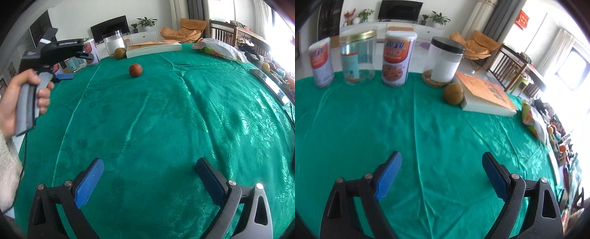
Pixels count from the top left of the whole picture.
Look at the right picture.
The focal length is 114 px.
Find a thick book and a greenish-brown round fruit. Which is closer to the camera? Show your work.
Thick book: at (486, 97), depth ≈ 26.1 cm
Greenish-brown round fruit: at (453, 93), depth ≈ 23.5 cm
Depths: 23.5 < 26.1
Closer to the camera: greenish-brown round fruit
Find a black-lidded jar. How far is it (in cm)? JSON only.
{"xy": [445, 62], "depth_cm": 22.8}
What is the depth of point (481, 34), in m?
1.578
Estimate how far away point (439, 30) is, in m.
1.819
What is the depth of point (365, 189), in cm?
5.2
